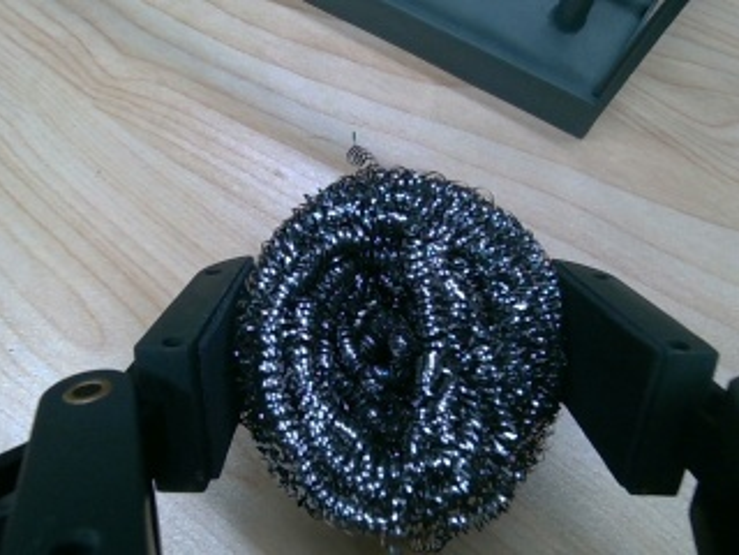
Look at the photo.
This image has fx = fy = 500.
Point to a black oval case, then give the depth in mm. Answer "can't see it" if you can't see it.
can't see it
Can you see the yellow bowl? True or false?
False.
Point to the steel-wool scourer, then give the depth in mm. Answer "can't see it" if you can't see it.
(402, 348), 82 millimetres
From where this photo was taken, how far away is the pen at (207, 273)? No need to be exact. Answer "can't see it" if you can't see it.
can't see it
